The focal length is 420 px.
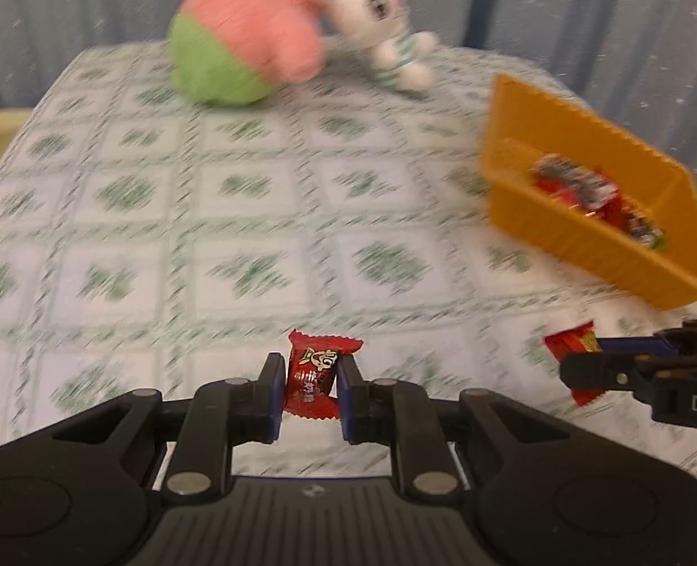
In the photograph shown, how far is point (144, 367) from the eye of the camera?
225 mm

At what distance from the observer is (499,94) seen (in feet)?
1.192

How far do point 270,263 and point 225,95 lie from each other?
19.9 centimetres

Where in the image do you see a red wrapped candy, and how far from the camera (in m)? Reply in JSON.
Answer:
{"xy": [316, 375], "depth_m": 0.146}

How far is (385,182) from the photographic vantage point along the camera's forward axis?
1.154ft

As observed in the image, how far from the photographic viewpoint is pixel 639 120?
738mm

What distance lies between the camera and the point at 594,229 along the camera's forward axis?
0.879 feet

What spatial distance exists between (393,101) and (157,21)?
52.7cm

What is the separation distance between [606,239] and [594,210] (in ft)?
0.278

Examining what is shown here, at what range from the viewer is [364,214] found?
32.6 centimetres

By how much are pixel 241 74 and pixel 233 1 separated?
75 millimetres

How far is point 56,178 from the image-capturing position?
29.9cm

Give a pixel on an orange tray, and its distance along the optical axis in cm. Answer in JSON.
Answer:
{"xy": [584, 237], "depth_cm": 29.1}

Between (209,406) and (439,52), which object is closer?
(209,406)

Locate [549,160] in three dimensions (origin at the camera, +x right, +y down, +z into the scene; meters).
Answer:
(0.205, -0.120, 0.378)

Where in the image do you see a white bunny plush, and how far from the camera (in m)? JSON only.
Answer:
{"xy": [381, 28], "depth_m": 0.387}

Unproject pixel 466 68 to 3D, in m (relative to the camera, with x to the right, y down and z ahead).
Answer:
(0.183, -0.318, 0.558)

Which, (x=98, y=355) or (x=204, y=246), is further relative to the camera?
(x=204, y=246)

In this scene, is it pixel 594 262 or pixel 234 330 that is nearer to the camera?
pixel 234 330

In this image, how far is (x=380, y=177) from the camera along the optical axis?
35.5 cm
